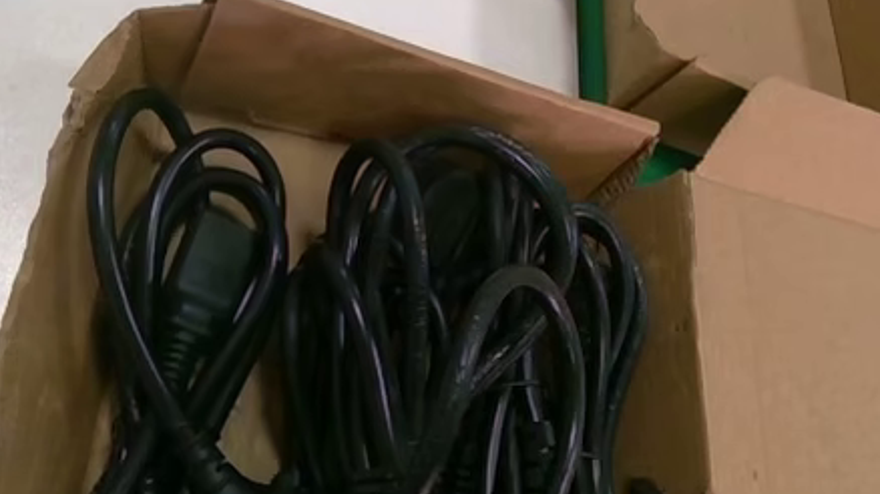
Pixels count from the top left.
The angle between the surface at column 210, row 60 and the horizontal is 79°.
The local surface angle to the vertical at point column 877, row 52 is 5°.
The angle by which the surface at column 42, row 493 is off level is 60°.
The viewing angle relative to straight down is 32°.
